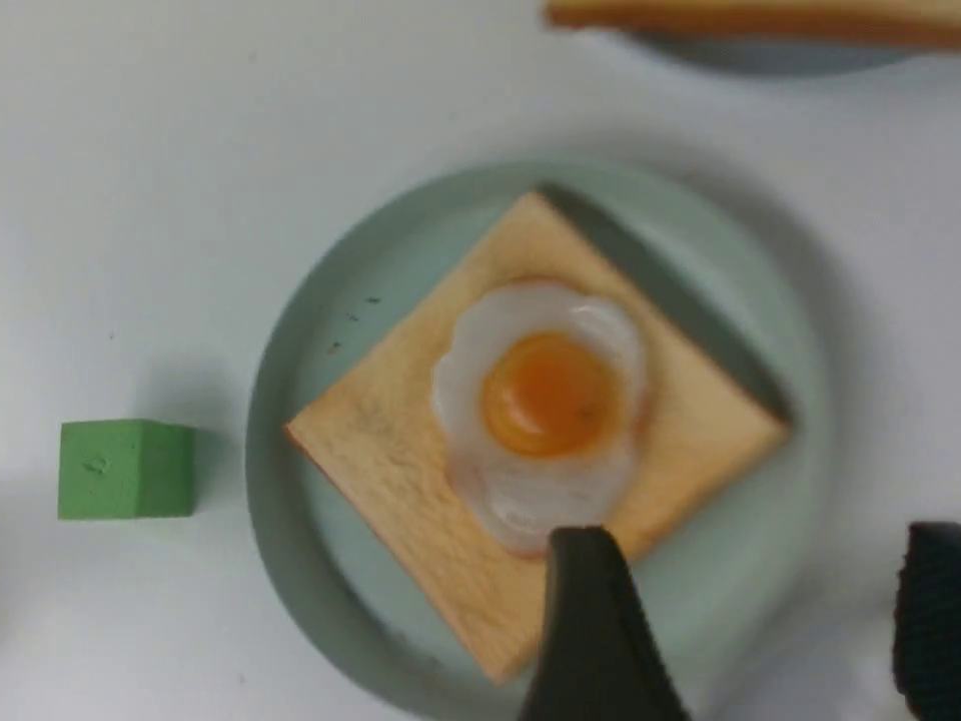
If only the left half of the picture were kept, would the green cube located at column 124, row 457 be cropped out?
[A] no
[B] yes
[A] no
If we cropped this photo down to only its left half, would the green cube located at column 124, row 457 still be in it?
[A] no
[B] yes
[B] yes
